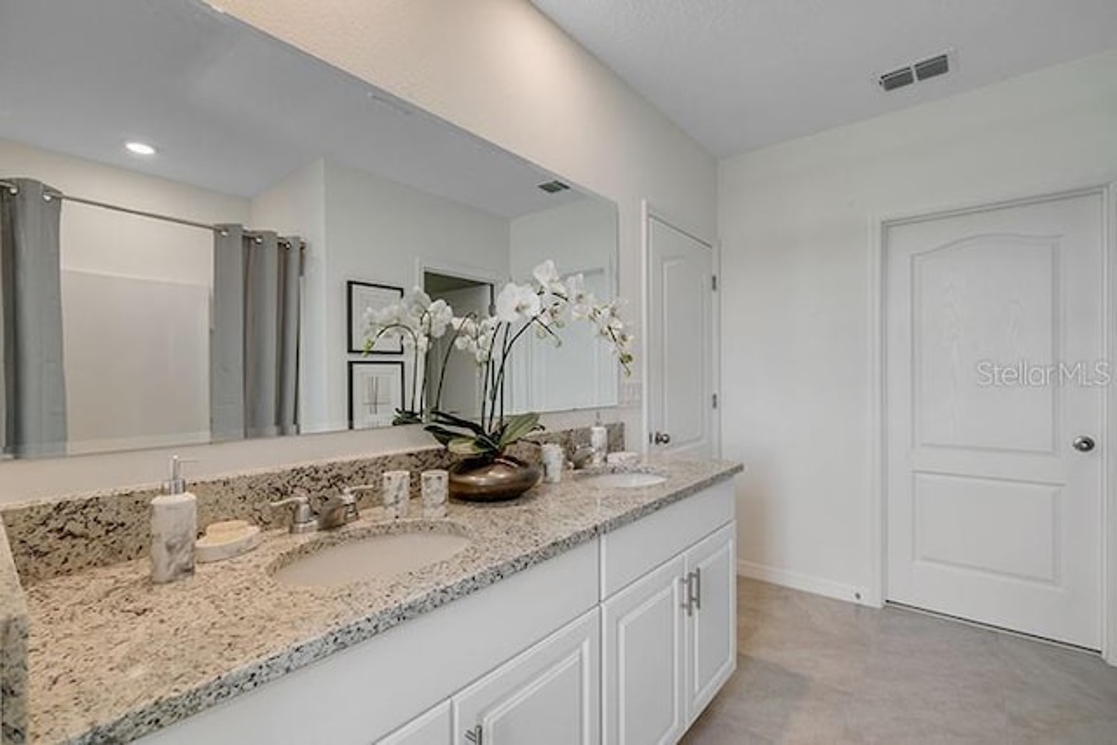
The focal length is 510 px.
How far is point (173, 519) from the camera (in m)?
0.86
